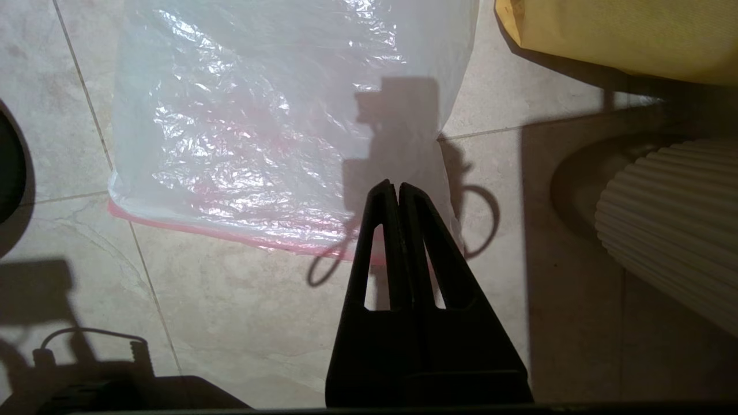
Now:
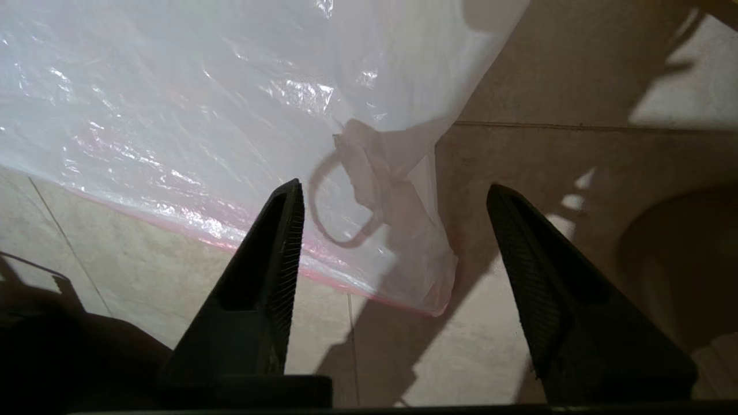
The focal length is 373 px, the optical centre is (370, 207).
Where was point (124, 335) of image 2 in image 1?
[189, 394]
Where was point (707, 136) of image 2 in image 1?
[567, 122]
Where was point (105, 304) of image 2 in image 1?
[177, 360]
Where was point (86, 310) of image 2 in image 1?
[156, 374]
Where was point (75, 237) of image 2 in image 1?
[164, 292]
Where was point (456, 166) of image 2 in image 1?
[446, 166]
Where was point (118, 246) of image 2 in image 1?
[201, 291]
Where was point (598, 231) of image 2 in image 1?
[536, 189]
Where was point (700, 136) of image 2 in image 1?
[564, 122]
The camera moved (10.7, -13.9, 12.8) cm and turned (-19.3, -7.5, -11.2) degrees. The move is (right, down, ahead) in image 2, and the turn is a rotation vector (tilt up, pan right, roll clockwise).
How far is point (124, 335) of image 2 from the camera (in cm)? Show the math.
In image 1: (189, 394)
Lens distortion: small
Corrected for the turn = (189, 394) rotated by (19.3, 7.5, 11.2) degrees = (242, 222)
Parallax in x = 242 - 124 = 118 px
Pixels from centre = 242 - 370 = -128 px
Depth = (focal length * move right - pixels from centre * move ahead) / parallax = (373 * 10.7 - (-128) * 12.8) / 118 = (3991.1 - (-1638.4)) / 118 = 5629.5 / 118 = 47.7 cm
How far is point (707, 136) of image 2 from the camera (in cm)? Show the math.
In image 1: (567, 122)
Lens distortion: small
Corrected for the turn = (567, 122) rotated by (19.3, 7.5, 11.2) degrees = (699, 16)
Parallax in y = 16 - 136 = -120 px
Pixels from centre = 16 - 207 = -191 px
Depth = (focal length * move down - pixels from centre * move ahead) / parallax = (373 * (-13.9) - (-191) * 12.8) / (-120) = (-5184.7 - (-2444.8)) / (-120) = -2739.9 / (-120) = 22.8 cm
